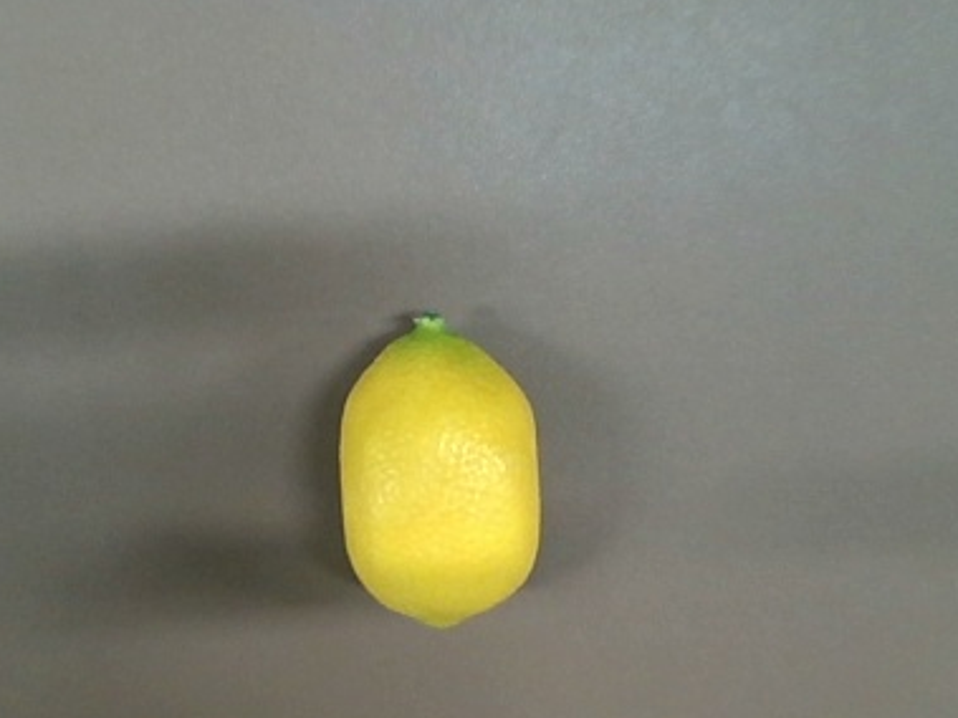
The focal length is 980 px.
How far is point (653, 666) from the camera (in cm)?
34.2
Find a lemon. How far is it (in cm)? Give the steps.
Location: (441, 438)
Endpoints: (431, 314), (447, 624)
Size in pixels = √((447 - 431)² + (624 - 314)²) = 310 px
Physical size ≈ 9.2 cm
Distance from the camera = focal length × physical size / size in pixels = 980 × 9.2 / 310 = 29.1 cm
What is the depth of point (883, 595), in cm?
33.2
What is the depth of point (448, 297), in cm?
30.7
